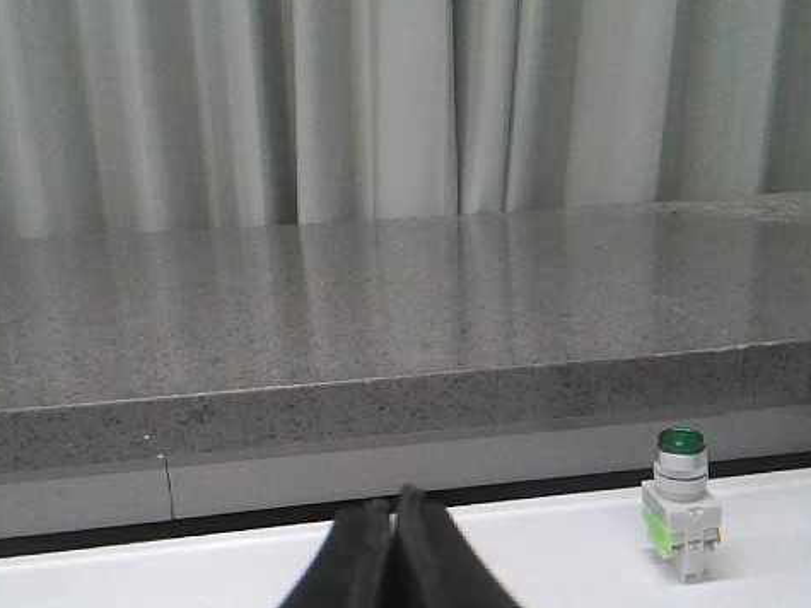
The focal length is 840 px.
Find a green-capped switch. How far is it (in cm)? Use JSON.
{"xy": [678, 526], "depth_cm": 44.9}
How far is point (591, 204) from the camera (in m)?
1.217
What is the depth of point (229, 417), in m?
0.508
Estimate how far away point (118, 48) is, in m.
1.023
